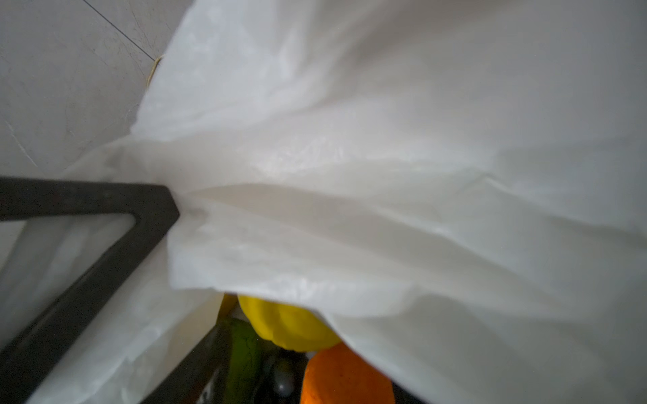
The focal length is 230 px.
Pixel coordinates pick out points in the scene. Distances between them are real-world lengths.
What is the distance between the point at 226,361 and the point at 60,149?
0.398 m

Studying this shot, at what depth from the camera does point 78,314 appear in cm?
6.9

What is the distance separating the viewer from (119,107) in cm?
34.0

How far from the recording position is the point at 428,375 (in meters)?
0.066

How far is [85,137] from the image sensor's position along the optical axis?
12.70 inches

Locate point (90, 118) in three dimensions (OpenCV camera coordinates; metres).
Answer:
(-0.310, -0.112, 0.321)

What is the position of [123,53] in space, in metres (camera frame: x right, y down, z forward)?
(-0.265, -0.199, 0.322)

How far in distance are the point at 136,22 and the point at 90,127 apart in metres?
0.155

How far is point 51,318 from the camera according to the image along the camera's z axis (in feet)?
0.211

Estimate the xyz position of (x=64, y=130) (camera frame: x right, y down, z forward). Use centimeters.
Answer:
(-33.1, -9.1, 30.5)

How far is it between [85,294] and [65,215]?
0.024 meters

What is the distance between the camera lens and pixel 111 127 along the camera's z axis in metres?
0.340

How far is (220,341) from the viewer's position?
0.082 meters

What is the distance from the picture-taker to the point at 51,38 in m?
0.272

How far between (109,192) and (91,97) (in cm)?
35.5

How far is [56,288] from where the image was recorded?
7.1cm
